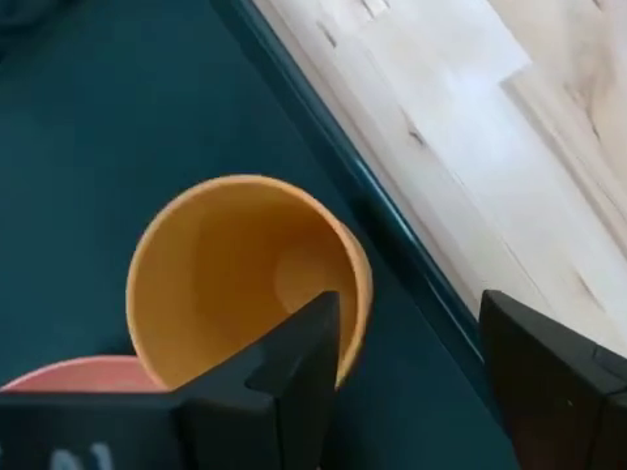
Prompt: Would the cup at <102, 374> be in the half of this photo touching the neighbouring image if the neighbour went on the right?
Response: no

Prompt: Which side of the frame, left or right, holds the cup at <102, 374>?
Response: left

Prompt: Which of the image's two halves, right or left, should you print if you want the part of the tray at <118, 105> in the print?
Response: left

